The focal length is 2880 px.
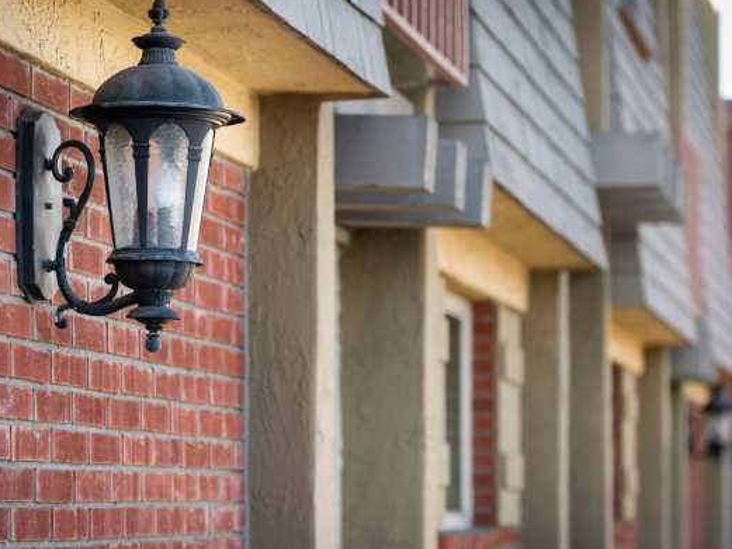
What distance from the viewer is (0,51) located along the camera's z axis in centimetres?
588

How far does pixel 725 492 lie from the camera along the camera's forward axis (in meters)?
29.1

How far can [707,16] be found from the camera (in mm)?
27575

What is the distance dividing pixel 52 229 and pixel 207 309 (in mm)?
1572

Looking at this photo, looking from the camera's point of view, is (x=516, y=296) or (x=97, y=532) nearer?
(x=97, y=532)

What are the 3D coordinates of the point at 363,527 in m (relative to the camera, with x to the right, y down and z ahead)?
(-0.01, 0.90, 10.22)

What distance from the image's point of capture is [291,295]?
8067mm

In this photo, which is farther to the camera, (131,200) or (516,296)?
(516,296)

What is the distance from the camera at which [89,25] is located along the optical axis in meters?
6.53

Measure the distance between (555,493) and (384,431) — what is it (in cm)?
436

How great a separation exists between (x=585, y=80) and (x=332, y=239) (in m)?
7.31

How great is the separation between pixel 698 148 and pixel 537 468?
9.98 m

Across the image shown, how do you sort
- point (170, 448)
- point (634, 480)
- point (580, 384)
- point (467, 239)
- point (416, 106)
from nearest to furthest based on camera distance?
point (170, 448) → point (416, 106) → point (467, 239) → point (580, 384) → point (634, 480)

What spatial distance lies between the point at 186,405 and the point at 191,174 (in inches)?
67.4

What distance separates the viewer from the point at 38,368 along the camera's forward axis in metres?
6.07

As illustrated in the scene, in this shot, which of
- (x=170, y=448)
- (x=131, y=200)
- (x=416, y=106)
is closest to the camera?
(x=131, y=200)

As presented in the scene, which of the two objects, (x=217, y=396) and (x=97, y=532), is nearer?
(x=97, y=532)

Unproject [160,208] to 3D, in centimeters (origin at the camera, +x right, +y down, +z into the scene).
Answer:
(-41, -13, 575)

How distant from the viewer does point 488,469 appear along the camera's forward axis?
13600 mm

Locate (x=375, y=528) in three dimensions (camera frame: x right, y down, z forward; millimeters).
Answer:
(35, 899, 10181)

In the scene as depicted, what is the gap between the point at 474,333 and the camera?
45.1 ft

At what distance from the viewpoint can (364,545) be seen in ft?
33.3

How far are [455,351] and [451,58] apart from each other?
11.9 ft
